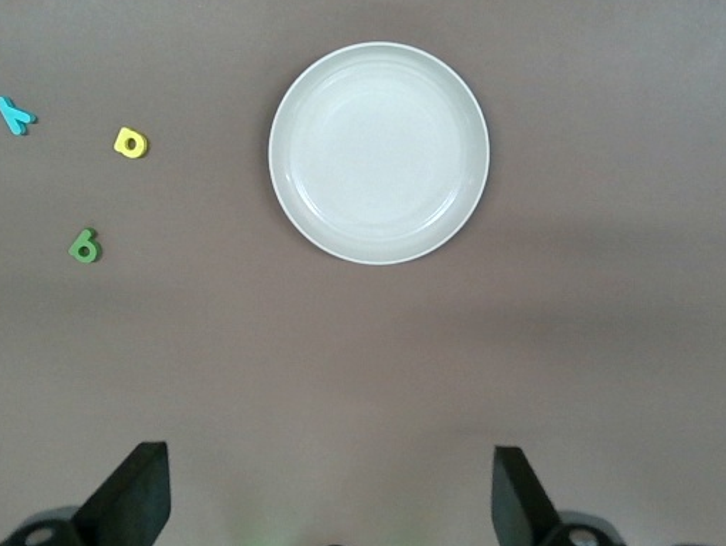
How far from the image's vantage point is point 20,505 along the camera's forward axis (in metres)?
0.650

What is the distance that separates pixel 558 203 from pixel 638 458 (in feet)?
1.044

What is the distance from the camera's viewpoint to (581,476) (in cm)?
63.1

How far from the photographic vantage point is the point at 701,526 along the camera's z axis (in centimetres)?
65.3

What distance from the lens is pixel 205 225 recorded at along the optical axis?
0.540m

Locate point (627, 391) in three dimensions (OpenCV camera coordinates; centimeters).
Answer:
(28.7, 12.8, 59.5)

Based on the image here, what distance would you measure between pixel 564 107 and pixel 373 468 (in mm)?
433

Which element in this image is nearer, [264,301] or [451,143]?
[451,143]

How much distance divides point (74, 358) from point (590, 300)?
54.3 centimetres

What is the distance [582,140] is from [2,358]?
63.2 cm

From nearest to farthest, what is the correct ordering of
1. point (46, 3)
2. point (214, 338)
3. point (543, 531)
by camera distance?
point (543, 531), point (46, 3), point (214, 338)

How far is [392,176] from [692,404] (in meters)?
0.418

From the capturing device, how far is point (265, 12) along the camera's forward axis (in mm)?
476

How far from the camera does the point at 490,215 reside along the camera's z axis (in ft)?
1.750

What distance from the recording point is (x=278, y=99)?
0.500 metres

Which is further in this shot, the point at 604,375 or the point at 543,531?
the point at 604,375

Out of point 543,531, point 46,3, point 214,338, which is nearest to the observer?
point 543,531

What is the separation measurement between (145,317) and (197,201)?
137 mm

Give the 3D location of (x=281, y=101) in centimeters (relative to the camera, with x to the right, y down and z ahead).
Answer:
(-7.5, -15.7, 50.1)

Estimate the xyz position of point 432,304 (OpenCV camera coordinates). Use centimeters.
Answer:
(7.1, 3.2, 56.5)

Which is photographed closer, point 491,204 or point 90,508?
point 90,508

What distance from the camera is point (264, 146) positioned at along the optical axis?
51.4cm

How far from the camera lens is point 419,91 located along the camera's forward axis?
0.488 m
